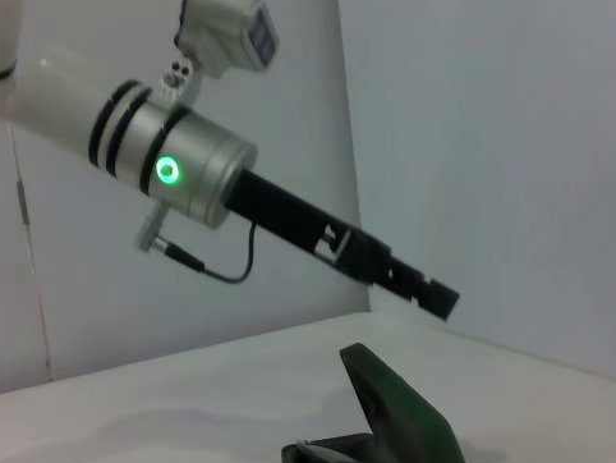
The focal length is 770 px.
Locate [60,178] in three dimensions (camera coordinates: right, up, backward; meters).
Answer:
(-0.254, 0.054, -0.793)

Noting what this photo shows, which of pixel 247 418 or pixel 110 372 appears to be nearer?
pixel 247 418

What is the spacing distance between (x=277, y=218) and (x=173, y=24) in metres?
0.472

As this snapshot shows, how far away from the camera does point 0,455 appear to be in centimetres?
61.5

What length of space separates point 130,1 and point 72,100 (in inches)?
16.68

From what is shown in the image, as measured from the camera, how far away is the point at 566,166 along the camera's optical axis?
0.650 m

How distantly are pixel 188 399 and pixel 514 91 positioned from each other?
1.324ft

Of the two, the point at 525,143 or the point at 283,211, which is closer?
the point at 283,211

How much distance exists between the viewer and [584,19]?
1.993ft

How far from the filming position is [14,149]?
76.4 centimetres

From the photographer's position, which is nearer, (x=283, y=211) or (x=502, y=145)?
(x=283, y=211)

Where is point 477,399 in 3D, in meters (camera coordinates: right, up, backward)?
(0.141, -0.140, -0.648)

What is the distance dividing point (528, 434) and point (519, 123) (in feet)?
0.892

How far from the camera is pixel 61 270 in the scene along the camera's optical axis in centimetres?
80.5

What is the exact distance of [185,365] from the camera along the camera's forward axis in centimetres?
82.0

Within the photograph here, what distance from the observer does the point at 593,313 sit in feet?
2.149

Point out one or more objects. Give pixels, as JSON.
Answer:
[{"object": "case", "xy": [418, 449]}]

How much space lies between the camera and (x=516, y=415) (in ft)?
1.991
